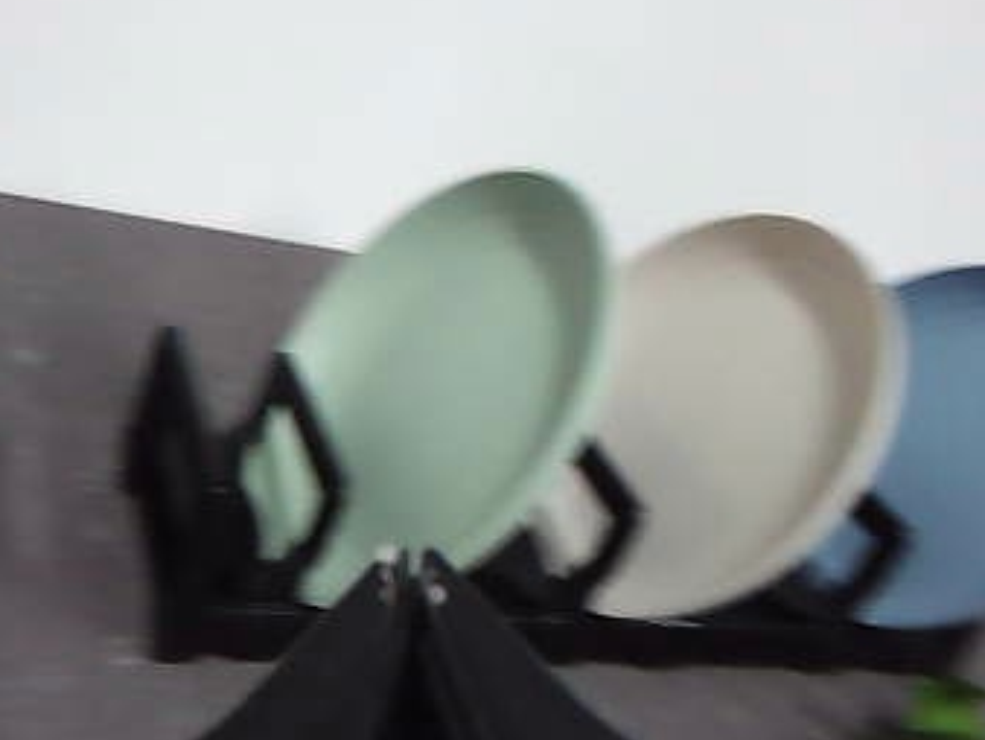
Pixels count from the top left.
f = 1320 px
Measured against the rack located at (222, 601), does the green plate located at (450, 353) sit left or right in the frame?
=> Right.
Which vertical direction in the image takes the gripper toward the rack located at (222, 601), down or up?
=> Down.
